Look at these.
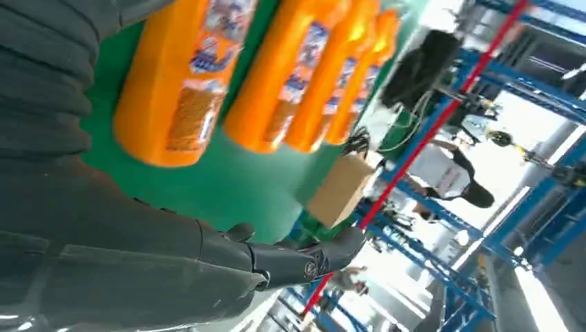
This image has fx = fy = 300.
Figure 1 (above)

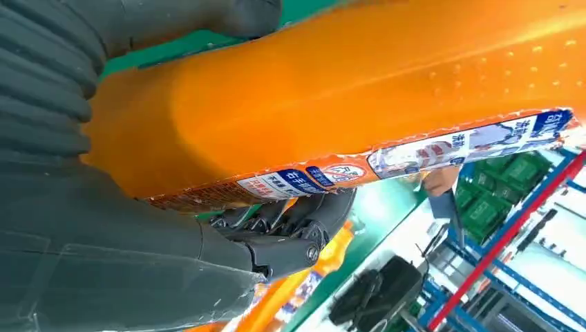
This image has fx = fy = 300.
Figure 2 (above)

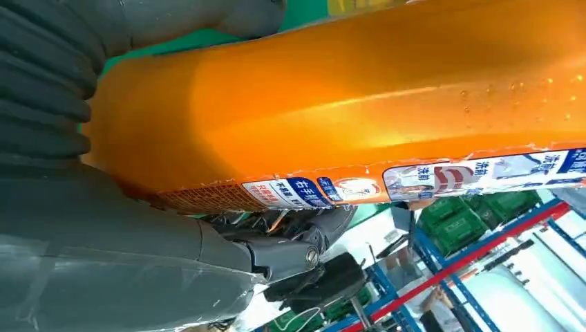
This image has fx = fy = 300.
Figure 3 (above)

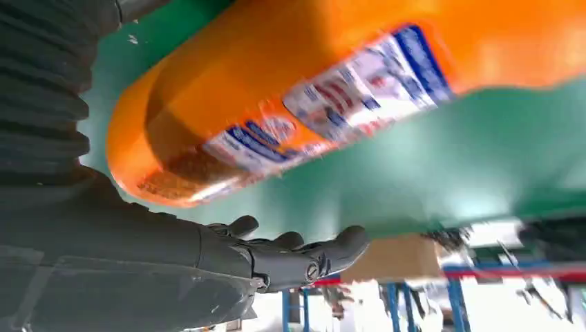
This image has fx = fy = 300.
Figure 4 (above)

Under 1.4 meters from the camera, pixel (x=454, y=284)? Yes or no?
no
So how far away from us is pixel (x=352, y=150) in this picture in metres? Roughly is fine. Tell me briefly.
The depth is 0.30 meters.
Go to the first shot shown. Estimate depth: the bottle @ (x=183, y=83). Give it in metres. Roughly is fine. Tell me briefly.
I'd say 0.25 meters.
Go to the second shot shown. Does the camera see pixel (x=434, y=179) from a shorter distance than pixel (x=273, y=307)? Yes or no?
no
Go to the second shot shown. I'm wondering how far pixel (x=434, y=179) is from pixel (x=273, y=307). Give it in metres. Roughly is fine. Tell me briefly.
About 0.45 meters.
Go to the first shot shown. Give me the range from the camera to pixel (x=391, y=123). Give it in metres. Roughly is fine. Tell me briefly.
Roughly 1.32 meters.
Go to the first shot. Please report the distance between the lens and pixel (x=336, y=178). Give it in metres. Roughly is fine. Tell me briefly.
It's about 0.98 meters away.
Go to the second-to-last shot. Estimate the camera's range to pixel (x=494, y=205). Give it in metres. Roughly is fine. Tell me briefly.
Roughly 2.53 meters.
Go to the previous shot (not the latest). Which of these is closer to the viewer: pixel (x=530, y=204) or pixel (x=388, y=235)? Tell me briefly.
Should be pixel (x=388, y=235).
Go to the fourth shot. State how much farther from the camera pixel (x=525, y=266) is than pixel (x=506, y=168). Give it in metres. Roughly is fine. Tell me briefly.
Looks like 1.51 meters.
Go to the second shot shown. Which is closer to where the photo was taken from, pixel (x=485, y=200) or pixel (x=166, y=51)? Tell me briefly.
Pixel (x=166, y=51).
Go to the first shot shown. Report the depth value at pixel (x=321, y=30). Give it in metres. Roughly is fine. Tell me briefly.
Looks like 0.36 meters.
